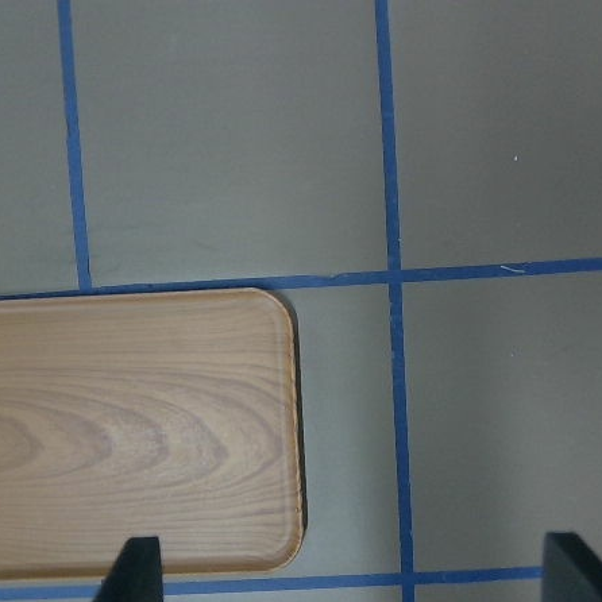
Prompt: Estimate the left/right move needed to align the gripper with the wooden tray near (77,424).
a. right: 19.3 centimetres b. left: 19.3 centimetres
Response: b.

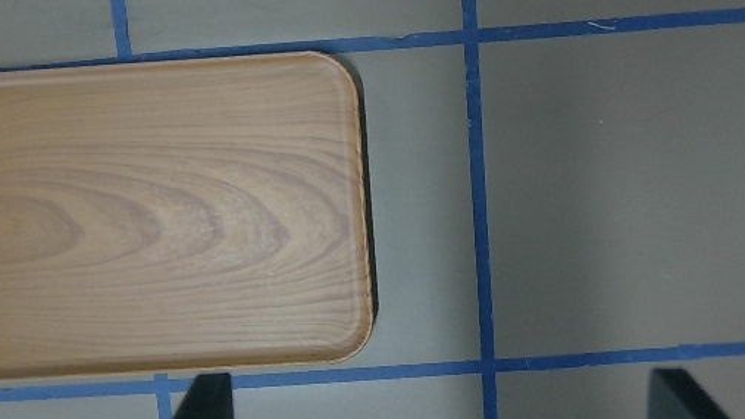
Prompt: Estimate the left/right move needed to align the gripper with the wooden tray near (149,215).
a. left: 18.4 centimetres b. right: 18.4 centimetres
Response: a.

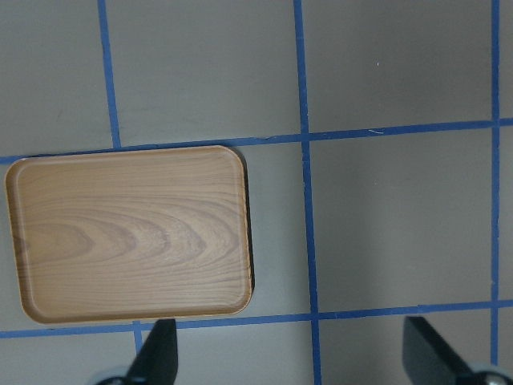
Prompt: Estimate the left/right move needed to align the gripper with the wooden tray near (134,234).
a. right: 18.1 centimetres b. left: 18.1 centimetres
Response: b.

